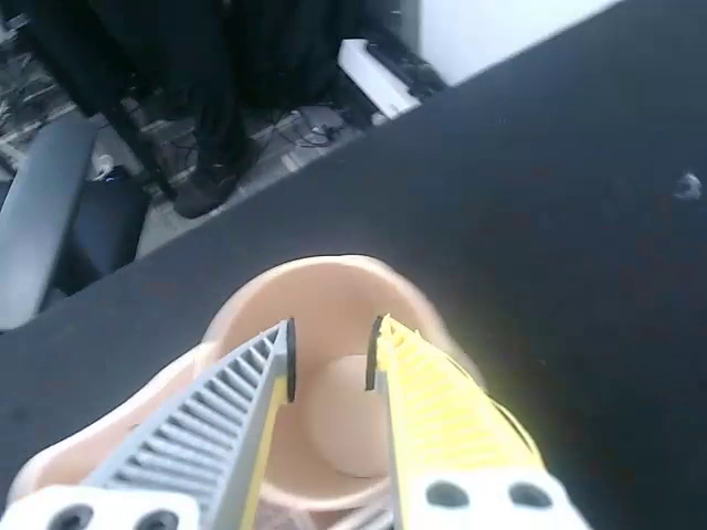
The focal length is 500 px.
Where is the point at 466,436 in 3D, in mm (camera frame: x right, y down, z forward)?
(21, 31, 91)

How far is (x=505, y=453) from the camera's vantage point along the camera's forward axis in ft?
0.285

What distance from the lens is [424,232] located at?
39.3cm

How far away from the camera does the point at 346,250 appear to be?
1.300 ft

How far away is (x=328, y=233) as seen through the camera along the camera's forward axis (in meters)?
0.408

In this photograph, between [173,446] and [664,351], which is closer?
[173,446]

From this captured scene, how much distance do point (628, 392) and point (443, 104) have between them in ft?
0.942

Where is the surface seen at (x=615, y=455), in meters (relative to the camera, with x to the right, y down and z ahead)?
(0.154, 0.112, 0.294)

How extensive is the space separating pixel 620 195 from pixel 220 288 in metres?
0.318

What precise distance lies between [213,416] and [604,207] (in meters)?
0.363

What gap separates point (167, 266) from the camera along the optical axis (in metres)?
0.419

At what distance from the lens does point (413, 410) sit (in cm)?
9.9

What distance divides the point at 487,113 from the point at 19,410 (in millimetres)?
450

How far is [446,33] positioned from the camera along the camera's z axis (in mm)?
1097

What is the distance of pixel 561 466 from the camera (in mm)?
295

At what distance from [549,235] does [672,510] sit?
0.618 feet

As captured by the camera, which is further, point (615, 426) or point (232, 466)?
point (615, 426)

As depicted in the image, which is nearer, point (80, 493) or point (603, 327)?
point (80, 493)

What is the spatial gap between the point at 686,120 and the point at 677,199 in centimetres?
8.2

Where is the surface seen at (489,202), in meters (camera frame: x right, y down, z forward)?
(0.109, -0.050, 0.396)

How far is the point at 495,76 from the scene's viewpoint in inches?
18.48
